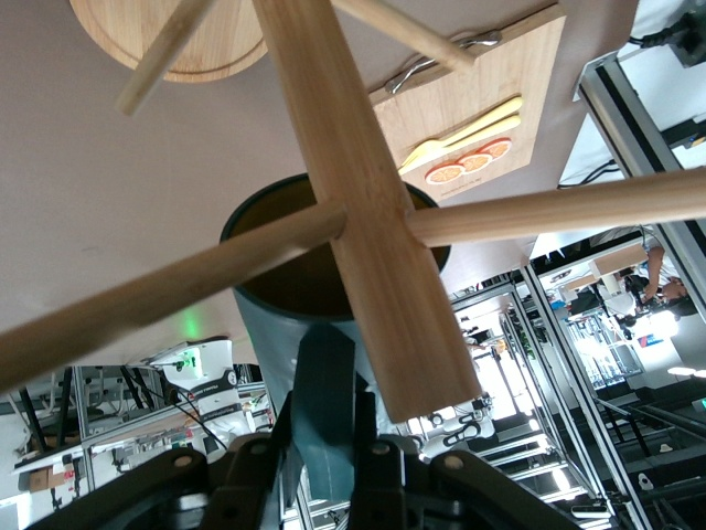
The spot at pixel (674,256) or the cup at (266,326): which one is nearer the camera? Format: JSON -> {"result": "cup at (266,326)"}
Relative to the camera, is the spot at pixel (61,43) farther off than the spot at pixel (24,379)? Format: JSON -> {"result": true}
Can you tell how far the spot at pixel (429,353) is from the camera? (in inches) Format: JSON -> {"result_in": 3.9}
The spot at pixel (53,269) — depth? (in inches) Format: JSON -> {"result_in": 22.2}
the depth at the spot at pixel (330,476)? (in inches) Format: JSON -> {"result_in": 4.9}
